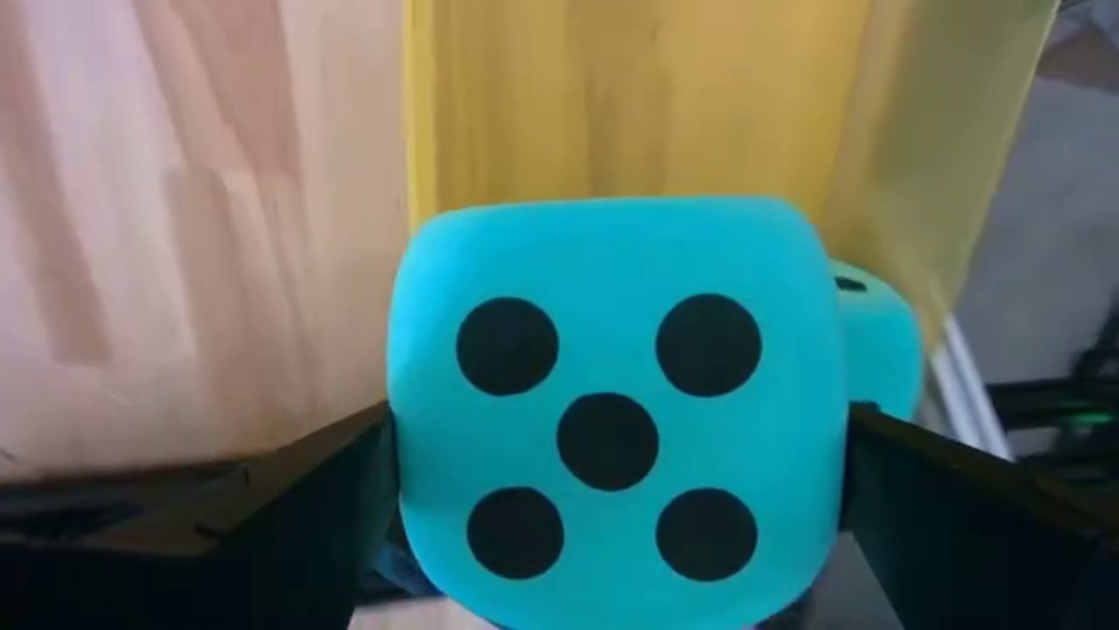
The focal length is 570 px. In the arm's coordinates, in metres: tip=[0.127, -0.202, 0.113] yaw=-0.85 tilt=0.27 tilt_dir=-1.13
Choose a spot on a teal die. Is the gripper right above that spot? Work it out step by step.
Teal die: pixel (411, 403)
Where the gripper would land: (616, 419)
Error right in the picture ≈ -0.038 m
Error up in the picture ≈ 0.010 m
Picture right, in the arm's axes = (cos(yaw), sin(yaw)) = (cos(-0.85), sin(-0.85)) = (0.660, -0.751)
Picture up, in the arm's axes = (-sin(yaw), cos(yaw)) = (0.751, 0.660)
Move = error right × picture right + error up × picture up = -0.038 × (0.660, -0.751) + 0.010 × (0.751, 0.660) = (-0.018, 0.035) m
Target = tip + move = (0.127, -0.202) + (-0.018, 0.035) = (0.109, -0.167) m
Distance to move = √((-0.018)² + 0.035²) = 0.039 m
Lined up (within 0.02 m)? 0.039 ≥ 0.02, so no
